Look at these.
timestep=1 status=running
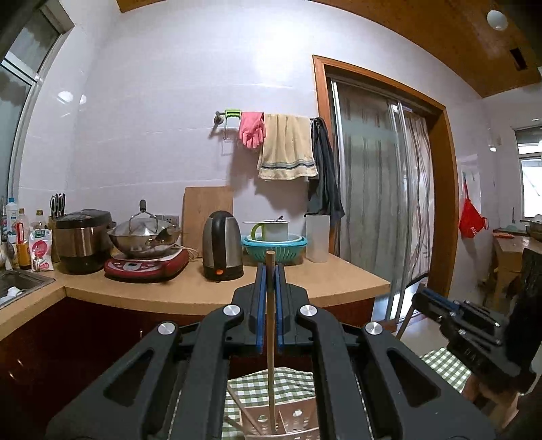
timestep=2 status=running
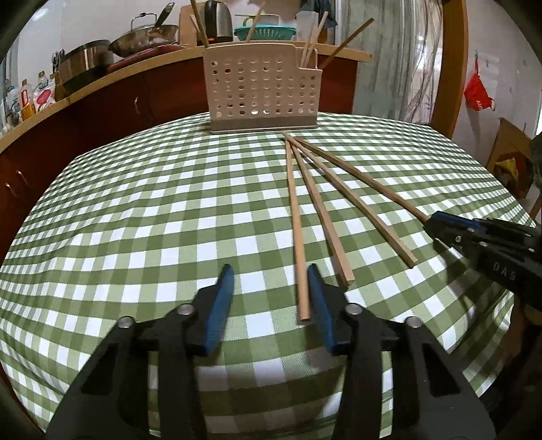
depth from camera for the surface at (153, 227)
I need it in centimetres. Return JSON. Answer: {"result_cm": 15.9}
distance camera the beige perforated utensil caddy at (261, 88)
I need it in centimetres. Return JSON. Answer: {"result_cm": 26.8}
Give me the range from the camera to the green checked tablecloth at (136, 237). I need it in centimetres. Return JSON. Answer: {"result_cm": 15.0}
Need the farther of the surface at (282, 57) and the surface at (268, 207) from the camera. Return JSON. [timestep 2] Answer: {"result": "surface at (282, 57)"}
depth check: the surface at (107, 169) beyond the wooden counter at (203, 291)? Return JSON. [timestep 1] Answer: {"result": true}
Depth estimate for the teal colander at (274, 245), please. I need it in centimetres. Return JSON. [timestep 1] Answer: {"result_cm": 81.4}
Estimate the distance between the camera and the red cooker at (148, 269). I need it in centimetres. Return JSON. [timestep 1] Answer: {"result_cm": 59.4}
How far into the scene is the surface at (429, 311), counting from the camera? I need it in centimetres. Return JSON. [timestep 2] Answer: {"result_cm": 10.0}
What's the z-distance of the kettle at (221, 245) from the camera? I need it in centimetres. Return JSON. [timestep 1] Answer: {"result_cm": 66.3}
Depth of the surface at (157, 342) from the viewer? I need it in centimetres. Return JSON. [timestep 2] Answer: {"result_cm": 6.3}
